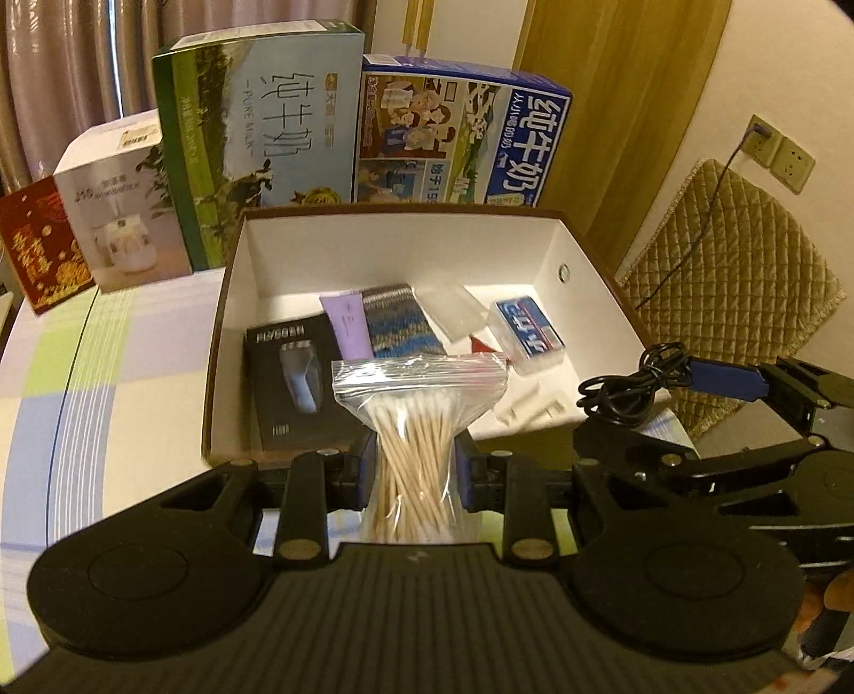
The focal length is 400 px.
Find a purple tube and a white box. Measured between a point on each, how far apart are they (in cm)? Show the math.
Purple tube: pixel (347, 326), depth ≈ 36.5 cm
White box: pixel (120, 209), depth ≈ 32.3 cm
Difference across the image ≈ 28.4 cm
Depth difference = 36.5 - 32.3 = 4.2 cm
Total distance = sqrt(difference across the image^2 + depth difference^2) = sqrt(28.4^2 + 4.2^2) = 28.7 cm
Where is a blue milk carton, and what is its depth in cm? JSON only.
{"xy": [459, 144], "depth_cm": 45.8}
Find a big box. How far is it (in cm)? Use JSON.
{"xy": [395, 241], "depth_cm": 40.1}
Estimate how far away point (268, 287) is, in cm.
41.4
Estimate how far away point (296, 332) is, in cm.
34.3
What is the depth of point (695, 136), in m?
0.647
